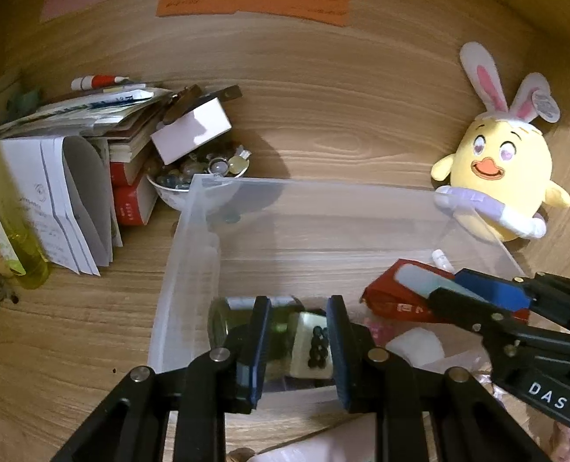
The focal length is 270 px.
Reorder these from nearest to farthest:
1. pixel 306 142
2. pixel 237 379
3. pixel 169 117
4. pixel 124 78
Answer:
pixel 237 379
pixel 169 117
pixel 124 78
pixel 306 142

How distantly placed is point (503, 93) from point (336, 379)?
1.461ft

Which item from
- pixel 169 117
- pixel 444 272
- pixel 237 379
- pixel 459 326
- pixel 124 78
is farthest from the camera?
pixel 124 78

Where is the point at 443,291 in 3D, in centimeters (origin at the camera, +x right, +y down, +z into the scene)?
(9.6, 3.6, 13.9)

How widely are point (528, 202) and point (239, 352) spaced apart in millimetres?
344

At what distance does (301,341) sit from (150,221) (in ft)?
0.730

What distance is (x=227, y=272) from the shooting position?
22.6 centimetres

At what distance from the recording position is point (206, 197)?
20.2 centimetres

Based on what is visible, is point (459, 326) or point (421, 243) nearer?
point (459, 326)

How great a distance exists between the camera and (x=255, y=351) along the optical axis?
0.080m

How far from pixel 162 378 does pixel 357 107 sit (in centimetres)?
33.1

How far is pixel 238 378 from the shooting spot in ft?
0.232

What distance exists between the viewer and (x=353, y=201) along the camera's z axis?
0.726 ft

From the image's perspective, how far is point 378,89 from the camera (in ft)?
0.936

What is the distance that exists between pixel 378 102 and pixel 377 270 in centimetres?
21.0

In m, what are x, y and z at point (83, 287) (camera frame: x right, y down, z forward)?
(-0.185, 0.050, 0.189)

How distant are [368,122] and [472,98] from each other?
180 mm

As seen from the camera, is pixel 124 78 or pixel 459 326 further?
pixel 124 78

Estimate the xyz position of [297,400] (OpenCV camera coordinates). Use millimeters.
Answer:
(4, 65, 88)

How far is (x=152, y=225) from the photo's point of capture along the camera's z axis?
26.2 cm

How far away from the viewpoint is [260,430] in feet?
0.428

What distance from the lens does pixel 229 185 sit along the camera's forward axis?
198 mm

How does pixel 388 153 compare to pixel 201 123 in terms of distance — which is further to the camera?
pixel 388 153
